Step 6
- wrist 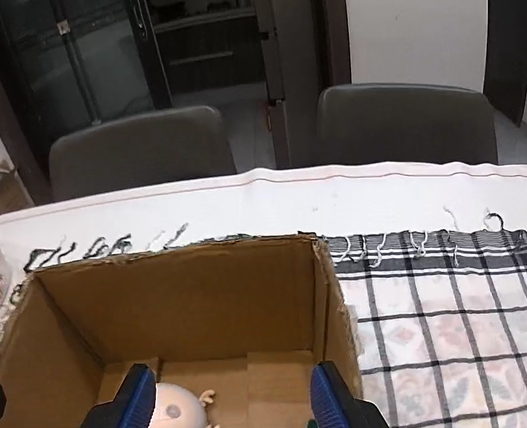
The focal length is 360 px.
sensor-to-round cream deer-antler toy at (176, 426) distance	9.7in
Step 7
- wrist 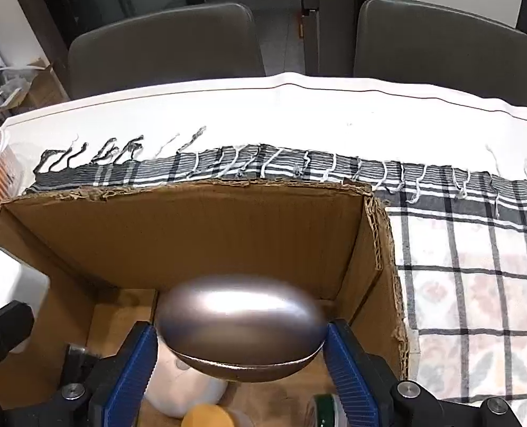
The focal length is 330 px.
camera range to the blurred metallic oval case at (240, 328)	3.9in
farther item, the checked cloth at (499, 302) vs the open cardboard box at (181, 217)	the checked cloth
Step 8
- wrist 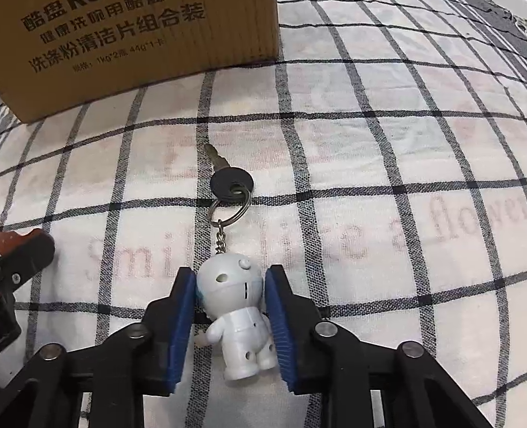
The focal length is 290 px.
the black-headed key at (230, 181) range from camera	5.9in
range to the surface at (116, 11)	5.1in
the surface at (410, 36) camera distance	8.4in
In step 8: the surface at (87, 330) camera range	4.7in
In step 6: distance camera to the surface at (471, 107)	24.3in
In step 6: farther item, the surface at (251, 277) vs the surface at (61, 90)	the surface at (61, 90)
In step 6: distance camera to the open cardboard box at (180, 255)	9.8in
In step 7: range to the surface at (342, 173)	13.6in
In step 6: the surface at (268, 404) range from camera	11.2in
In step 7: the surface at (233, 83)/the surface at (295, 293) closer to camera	the surface at (295, 293)
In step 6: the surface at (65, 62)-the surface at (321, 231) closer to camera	the surface at (321, 231)
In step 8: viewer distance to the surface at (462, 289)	4.7in
